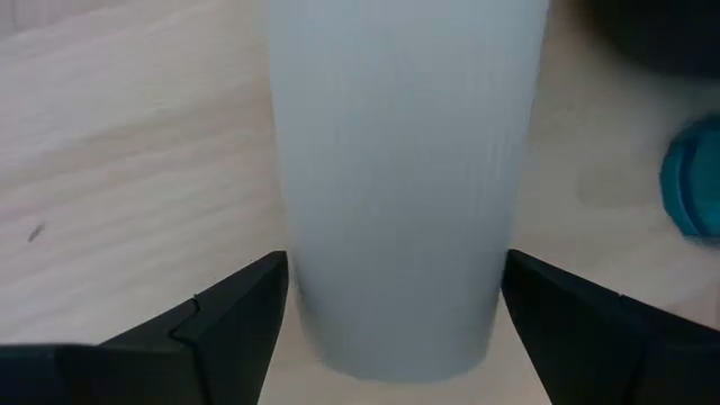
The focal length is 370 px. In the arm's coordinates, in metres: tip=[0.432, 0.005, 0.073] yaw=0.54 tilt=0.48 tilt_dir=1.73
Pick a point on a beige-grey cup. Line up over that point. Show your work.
Beige-grey cup: at (394, 169)
Spot straight below the gripper: (396, 269)
Error right in the image: about -0.008 m
Error up in the image: about 0.025 m
Image right, in the arm's axes = (cos(yaw), sin(yaw)) = (cos(0.54), sin(0.54)) = (0.858, 0.514)
Image up, in the arm's axes = (-sin(yaw), cos(yaw)) = (-0.514, 0.858)
Move = error right * image right + error up * image up = -0.008 * (0.858, 0.514) + 0.025 * (-0.514, 0.858) = (-0.020, 0.017) m
Goal = tip + move = (0.432, 0.005) + (-0.020, 0.017) = (0.412, 0.022) m
Distance to move = sqrt((-0.020)^2 + 0.017^2) = 0.026 m
Lined up before moving (within 0.02 m)? 0.026 >= 0.02, so no
